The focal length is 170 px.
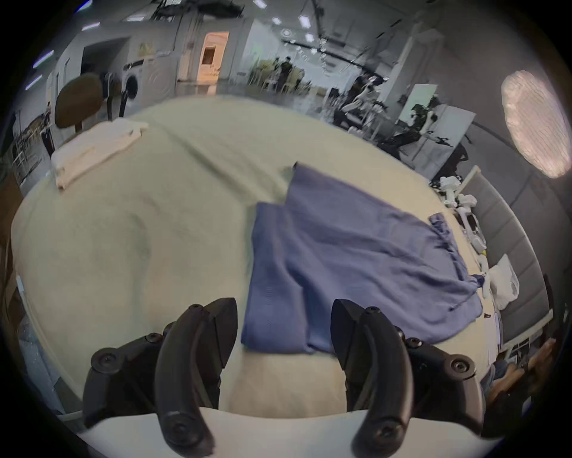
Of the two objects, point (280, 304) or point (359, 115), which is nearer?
point (280, 304)

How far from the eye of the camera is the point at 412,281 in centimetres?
22.1

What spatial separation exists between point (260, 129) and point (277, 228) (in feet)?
1.201

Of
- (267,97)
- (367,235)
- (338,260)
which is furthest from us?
(267,97)

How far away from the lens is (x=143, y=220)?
159 mm

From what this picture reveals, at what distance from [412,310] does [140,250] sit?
1.192 feet

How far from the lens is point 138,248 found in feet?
0.450

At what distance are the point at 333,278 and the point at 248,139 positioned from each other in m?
0.354

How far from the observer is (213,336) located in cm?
7.2

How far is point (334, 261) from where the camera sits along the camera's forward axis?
202 millimetres

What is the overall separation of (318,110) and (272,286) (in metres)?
5.266

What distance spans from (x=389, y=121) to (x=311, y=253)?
439.3cm

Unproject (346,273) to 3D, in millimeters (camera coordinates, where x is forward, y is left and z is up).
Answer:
(194, -73, -53)

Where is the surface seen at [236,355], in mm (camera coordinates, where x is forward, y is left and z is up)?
(113, 42, -106)

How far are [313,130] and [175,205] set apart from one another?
0.576m

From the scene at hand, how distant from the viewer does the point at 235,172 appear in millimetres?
262

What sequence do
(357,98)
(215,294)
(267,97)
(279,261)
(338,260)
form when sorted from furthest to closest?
(267,97), (357,98), (338,260), (279,261), (215,294)

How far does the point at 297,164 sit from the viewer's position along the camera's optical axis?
31.0 centimetres

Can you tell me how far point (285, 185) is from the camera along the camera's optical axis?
0.908ft

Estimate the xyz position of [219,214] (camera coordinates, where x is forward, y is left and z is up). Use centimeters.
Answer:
(20.0, 8.4, 1.9)

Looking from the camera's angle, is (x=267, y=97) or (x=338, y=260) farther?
(x=267, y=97)

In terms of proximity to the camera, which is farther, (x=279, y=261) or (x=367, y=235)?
(x=367, y=235)

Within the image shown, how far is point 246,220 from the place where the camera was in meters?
0.206
